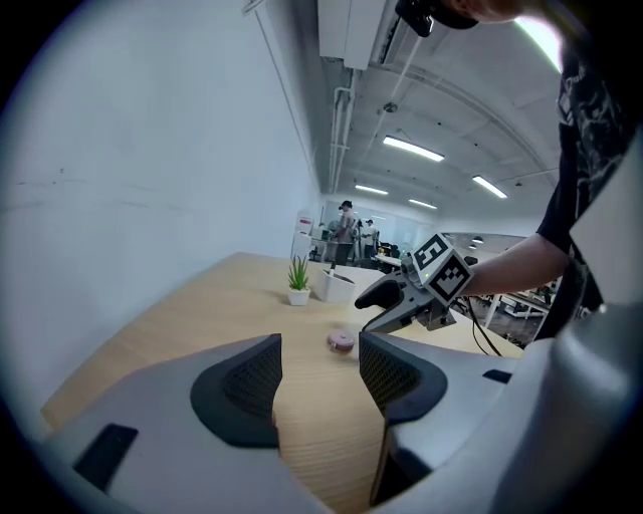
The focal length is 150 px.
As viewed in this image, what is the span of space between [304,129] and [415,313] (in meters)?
2.65

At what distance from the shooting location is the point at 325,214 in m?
5.01

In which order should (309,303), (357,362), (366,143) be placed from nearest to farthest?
(357,362), (309,303), (366,143)

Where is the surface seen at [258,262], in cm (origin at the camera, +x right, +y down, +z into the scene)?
(-31.6, 1.8, 75.1)

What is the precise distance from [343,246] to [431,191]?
15.400 feet

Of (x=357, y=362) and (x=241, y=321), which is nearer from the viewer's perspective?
(x=357, y=362)

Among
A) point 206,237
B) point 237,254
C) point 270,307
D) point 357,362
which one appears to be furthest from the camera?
point 237,254

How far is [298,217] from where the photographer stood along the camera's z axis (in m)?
2.68

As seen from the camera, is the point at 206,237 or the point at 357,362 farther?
the point at 206,237

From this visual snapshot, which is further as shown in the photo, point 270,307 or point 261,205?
point 261,205

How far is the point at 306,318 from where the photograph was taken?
34.8cm

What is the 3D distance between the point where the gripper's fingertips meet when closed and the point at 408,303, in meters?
0.16

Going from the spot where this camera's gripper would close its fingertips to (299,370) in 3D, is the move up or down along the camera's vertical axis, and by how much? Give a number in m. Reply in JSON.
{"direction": "down", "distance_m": 0.117}

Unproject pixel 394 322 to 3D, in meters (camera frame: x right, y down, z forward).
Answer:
(0.114, 0.099, 0.211)

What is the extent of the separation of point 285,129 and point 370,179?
4.32 metres

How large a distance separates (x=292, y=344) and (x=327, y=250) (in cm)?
316.1

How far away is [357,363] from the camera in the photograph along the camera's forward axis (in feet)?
0.75

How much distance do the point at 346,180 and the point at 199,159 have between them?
5217 millimetres

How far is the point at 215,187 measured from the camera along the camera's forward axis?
624 millimetres

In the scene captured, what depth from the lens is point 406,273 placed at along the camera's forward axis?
0.807 feet

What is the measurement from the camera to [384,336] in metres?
0.08

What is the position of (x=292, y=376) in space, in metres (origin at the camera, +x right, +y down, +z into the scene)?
(-0.039, 0.171, 0.186)

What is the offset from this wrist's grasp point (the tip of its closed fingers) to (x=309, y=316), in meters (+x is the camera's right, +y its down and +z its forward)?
(-0.033, 0.088, 0.248)

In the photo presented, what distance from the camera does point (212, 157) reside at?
538mm

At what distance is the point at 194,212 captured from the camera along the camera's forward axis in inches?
20.97

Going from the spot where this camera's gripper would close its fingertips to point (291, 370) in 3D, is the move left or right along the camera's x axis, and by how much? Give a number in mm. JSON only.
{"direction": "left", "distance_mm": 50}

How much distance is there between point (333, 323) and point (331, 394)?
0.597 feet
